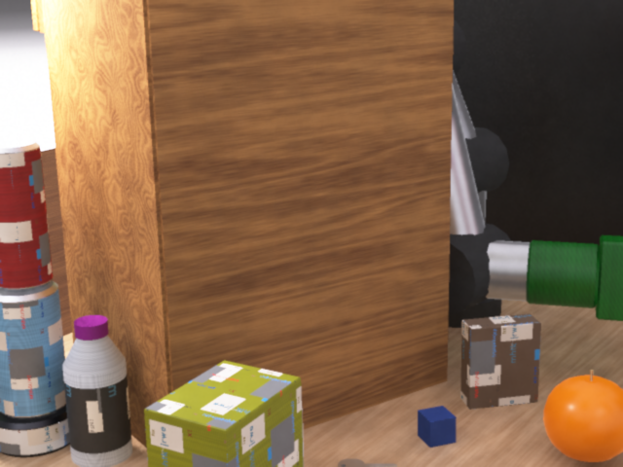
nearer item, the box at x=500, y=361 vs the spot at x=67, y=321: The box at x=500, y=361
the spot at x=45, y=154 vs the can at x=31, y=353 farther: The spot at x=45, y=154
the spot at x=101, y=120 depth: 0.915 m
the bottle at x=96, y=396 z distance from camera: 0.909 m
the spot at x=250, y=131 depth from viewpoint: 0.885 m
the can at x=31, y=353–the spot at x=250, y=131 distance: 0.288 m
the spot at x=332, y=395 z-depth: 1.005 m
